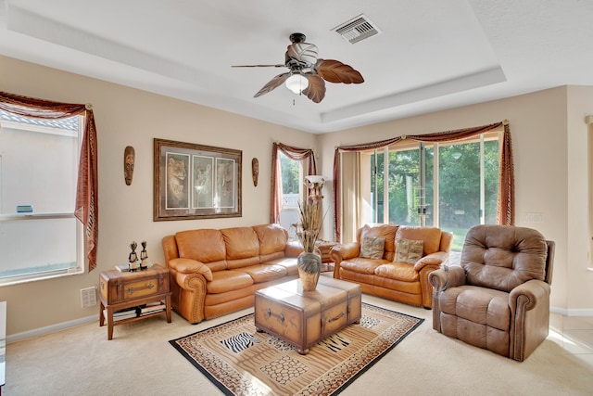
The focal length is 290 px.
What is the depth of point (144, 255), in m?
3.33
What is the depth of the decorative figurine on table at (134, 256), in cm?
323.6
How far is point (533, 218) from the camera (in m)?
3.81
